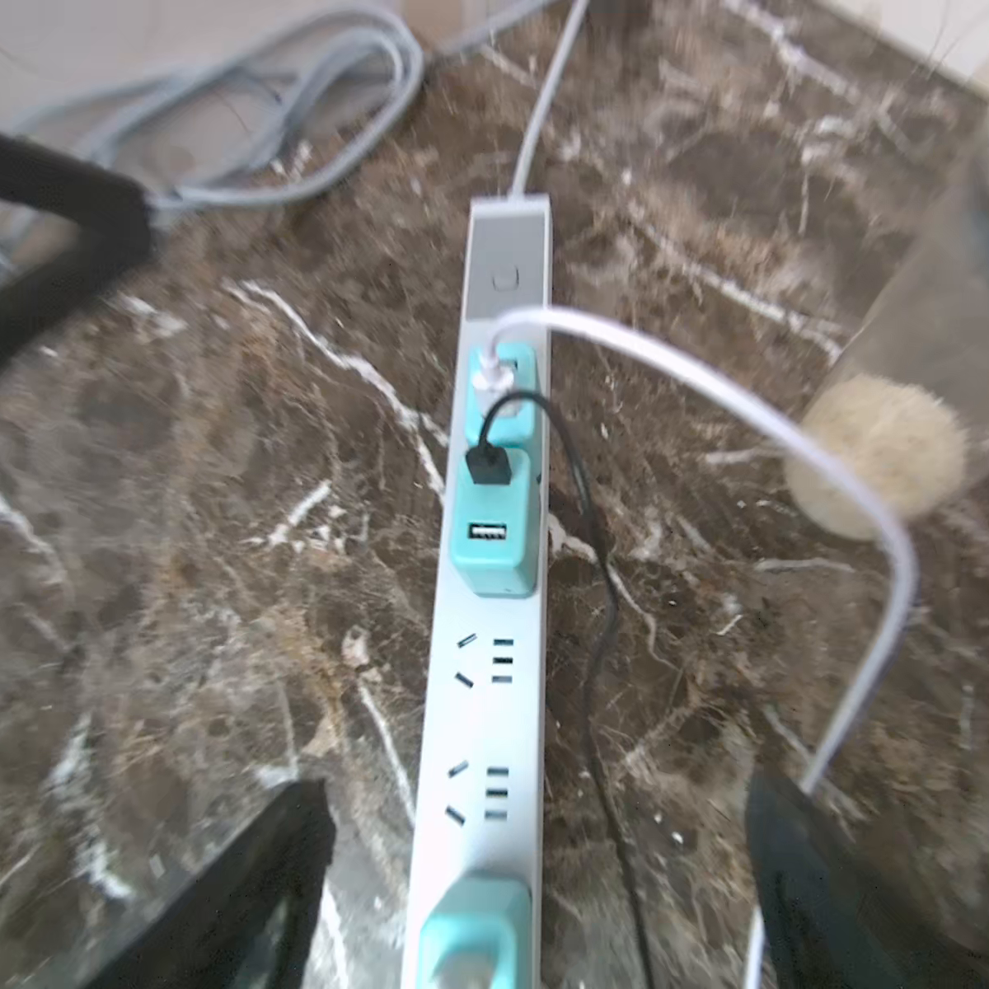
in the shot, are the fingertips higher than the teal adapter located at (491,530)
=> No.
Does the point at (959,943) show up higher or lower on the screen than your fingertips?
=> Lower.
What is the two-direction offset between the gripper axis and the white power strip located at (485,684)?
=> Left 0.8in / down 2.5in.
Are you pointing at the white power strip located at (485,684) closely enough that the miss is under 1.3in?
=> No.
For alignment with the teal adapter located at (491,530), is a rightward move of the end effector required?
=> No.
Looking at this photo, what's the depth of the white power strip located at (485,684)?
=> 8.1in.
